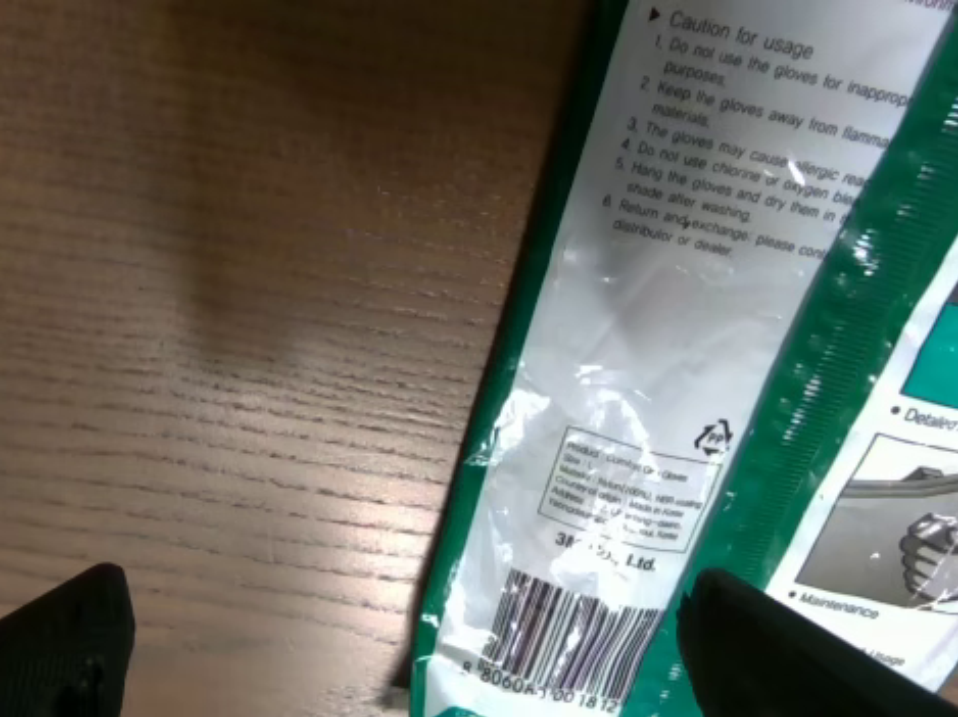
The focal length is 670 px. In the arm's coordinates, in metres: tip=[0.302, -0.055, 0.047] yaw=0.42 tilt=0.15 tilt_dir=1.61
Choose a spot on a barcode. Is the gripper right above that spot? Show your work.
Barcode: pixel (568, 644)
Going straight down, the gripper lands at: (385, 446)
Gap right in the image ≈ 0.042 m
Gap up in the image ≈ -0.045 m
Image right, in the arm's axes = (cos(yaw), sin(yaw)) = (cos(0.42), sin(0.42)) = (0.913, 0.408)
Image up, in the arm's axes = (-sin(yaw), cos(yaw)) = (-0.408, 0.913)
Move = gap right × image right + gap up × image up = 0.042 × (0.913, 0.408) + (-0.045) × (-0.408, 0.913) = (0.057, -0.024) m
Target = tip + move = (0.302, -0.055) + (0.057, -0.024) = (0.359, -0.079) m
Length of the move = √(0.057² + (-0.024)²) = 0.062 m
Lined up (within 0.02 m)? 0.062 ≥ 0.02, so no
